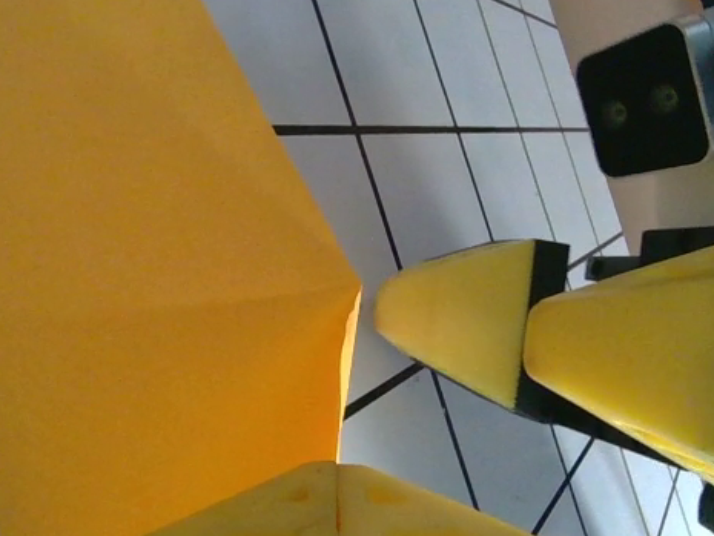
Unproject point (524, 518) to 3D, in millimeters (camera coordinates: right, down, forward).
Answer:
(78, 117, 285)

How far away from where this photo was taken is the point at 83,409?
0.403 ft

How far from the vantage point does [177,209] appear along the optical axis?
0.142 meters

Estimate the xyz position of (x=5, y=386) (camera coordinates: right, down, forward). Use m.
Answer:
(-0.070, 0.024, 0.116)

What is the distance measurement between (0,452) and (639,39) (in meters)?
0.195

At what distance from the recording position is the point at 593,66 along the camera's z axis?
0.196 m

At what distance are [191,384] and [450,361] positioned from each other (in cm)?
9.2

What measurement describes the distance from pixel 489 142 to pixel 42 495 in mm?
312

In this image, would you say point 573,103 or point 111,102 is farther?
point 573,103

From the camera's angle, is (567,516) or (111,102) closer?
(111,102)

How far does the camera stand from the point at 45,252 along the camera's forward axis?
12.5cm

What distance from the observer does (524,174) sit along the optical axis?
1.323 feet

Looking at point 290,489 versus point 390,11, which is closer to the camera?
point 290,489

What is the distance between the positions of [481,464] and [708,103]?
6.59 inches

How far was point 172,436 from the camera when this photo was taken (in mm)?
131

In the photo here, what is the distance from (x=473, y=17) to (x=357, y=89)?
182mm

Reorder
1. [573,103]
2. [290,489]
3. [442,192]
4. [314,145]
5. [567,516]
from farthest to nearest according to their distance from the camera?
[573,103] → [567,516] → [442,192] → [314,145] → [290,489]

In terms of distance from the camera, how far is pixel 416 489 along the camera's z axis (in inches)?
3.23

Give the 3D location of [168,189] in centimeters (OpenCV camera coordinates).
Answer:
(-4.5, -1.9, 14.3)

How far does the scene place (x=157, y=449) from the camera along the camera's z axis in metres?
0.129

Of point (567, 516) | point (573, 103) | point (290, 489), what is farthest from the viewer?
point (573, 103)

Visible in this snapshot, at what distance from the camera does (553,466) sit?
1.072ft

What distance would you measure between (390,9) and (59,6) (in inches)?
7.91
